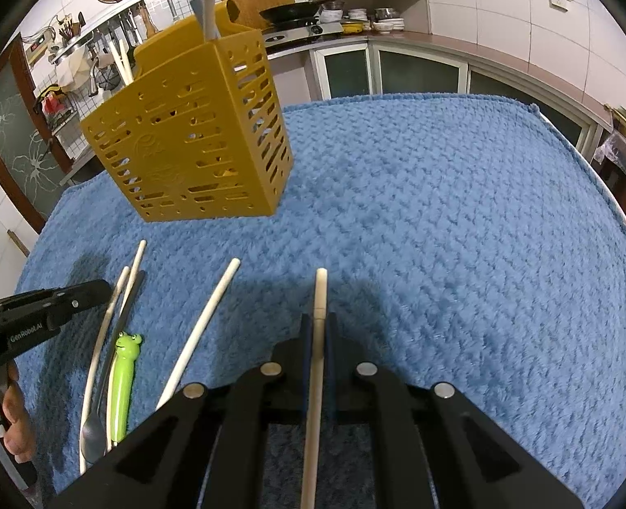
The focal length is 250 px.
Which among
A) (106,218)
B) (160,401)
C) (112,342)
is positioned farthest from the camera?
(106,218)

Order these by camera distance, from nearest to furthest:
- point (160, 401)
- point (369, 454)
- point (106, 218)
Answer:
point (369, 454)
point (160, 401)
point (106, 218)

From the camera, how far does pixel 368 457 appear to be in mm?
85

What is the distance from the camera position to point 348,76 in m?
0.992

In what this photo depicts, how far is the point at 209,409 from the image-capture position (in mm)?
60

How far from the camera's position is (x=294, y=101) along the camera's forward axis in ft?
3.410

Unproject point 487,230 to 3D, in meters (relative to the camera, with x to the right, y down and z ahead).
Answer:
(0.120, -0.016, 0.143)

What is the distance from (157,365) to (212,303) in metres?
0.058

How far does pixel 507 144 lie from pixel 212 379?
34.1 centimetres

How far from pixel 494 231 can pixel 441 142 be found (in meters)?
0.118

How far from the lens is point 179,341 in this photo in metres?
0.136

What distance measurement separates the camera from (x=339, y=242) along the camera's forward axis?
0.159 m

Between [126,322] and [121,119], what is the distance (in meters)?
0.149

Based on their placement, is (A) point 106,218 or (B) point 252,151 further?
(A) point 106,218

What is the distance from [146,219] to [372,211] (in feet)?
0.703

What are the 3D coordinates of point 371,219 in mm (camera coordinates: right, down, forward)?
(39, -24, 166)

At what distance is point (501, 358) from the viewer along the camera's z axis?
0.097m

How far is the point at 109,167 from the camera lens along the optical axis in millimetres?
158

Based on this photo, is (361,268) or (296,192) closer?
(361,268)

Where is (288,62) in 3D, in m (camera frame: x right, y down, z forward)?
(-0.113, -0.845, 0.873)

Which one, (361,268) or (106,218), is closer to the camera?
(361,268)

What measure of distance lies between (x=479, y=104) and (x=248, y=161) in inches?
13.19

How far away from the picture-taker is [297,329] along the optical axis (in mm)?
130
